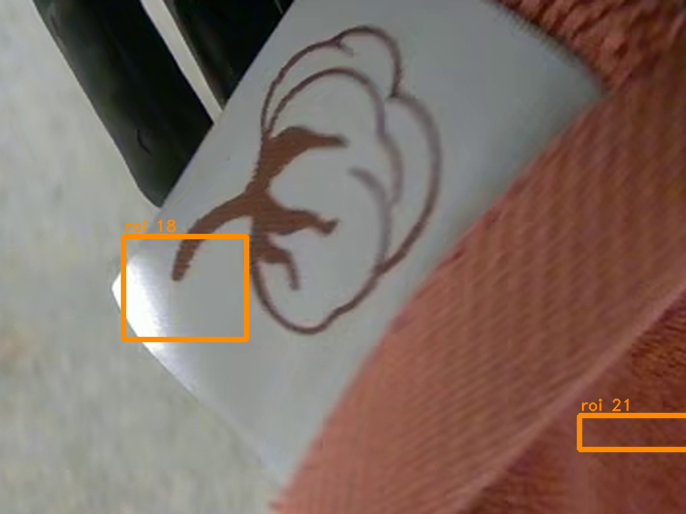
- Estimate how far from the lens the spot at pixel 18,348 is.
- about 68.5 cm
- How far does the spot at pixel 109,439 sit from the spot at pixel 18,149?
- about 27.4 cm
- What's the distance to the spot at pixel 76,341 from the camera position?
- about 69.4 cm
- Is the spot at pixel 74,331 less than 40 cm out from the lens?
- no
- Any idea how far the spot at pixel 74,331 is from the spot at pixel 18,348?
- about 4.8 cm
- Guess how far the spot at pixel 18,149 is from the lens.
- about 70.2 cm
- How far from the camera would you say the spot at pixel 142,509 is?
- about 69.0 cm
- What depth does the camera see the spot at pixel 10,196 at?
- about 69.7 cm
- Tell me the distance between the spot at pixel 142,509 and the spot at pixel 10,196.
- about 30.2 cm
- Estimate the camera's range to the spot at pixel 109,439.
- about 69.1 cm
